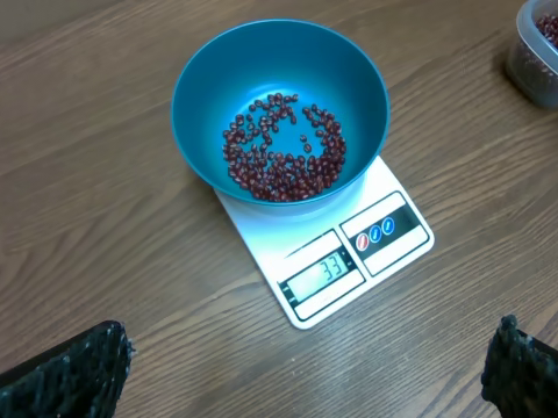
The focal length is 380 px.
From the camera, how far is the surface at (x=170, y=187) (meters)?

I'd say 0.383 meters.

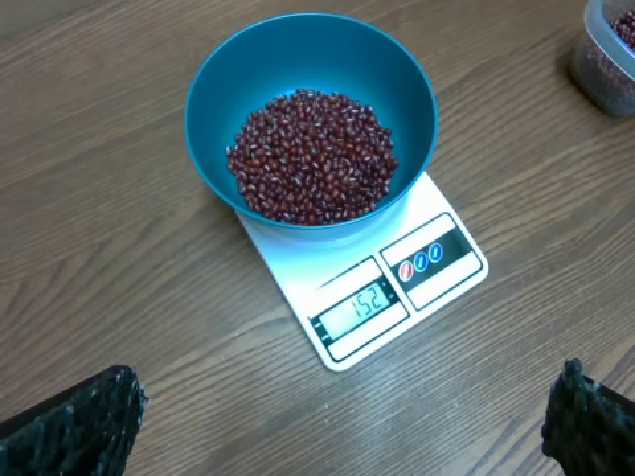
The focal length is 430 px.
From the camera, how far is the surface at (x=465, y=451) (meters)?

I'd say 0.306 meters.

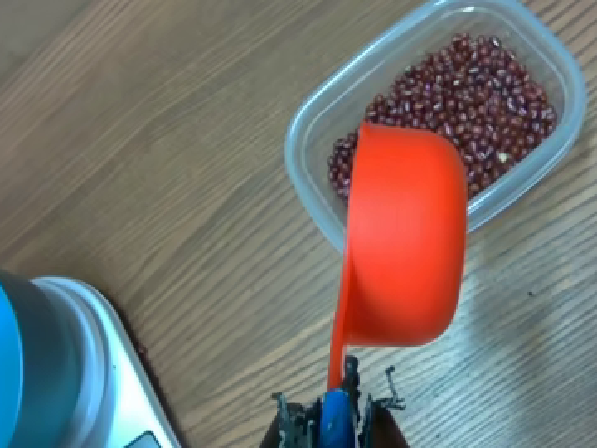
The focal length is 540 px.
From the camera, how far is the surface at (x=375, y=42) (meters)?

I'd say 0.308 meters.

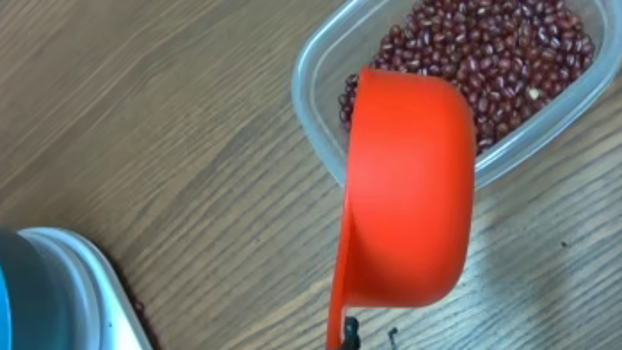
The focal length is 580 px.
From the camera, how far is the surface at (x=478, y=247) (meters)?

I'd say 0.326 meters.

